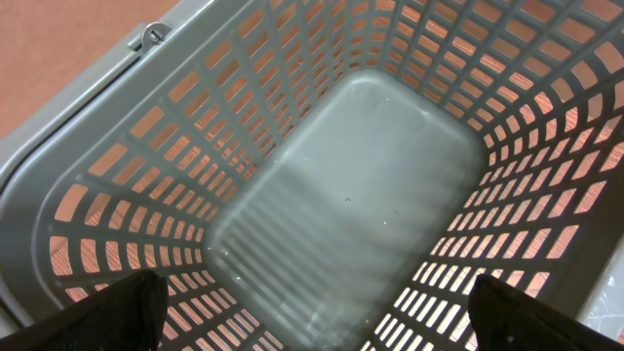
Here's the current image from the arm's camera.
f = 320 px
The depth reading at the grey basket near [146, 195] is twenty-four centimetres.
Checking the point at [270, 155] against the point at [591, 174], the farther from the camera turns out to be the point at [270, 155].
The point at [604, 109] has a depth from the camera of twenty-four centimetres.
